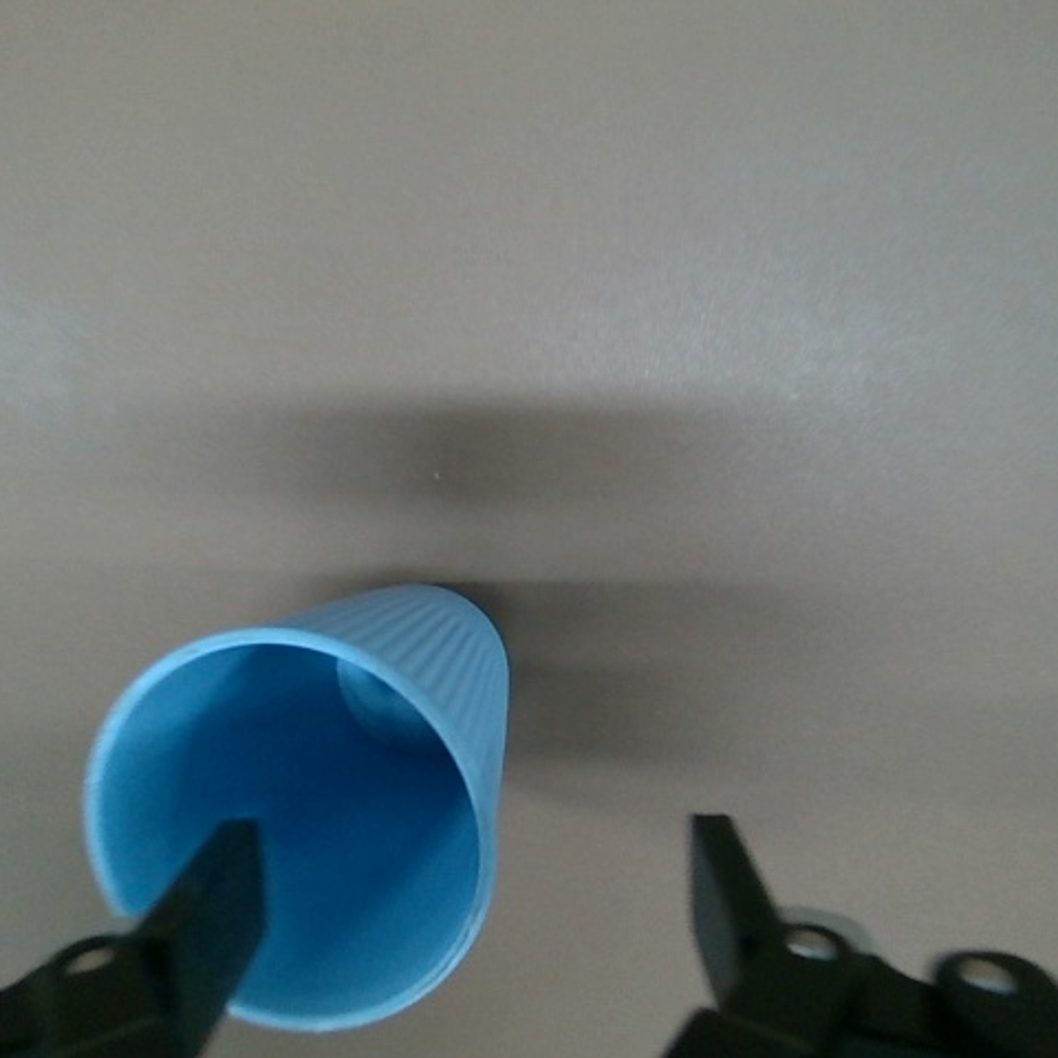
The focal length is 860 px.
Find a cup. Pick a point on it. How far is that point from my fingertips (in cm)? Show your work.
Where the fingertips would meet: pixel (476, 843), depth ≈ 16.4 cm
Cup: pixel (342, 726), depth ≈ 26.8 cm
Forward = object depth - fingertip depth = 26.8 - 16.4 = 10.4 cm
Right of the fingertips ≈ -4.9 cm
Down from the fingertips ≈ 0.1 cm
Distance = sqrt(forward^2 + right^2 + down^2) = sqrt(10.4^2 + (-4.9)^2 + 0.1^2) = 11.5 cm
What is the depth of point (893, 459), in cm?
24.7
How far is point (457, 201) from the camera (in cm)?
25.1
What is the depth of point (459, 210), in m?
0.251
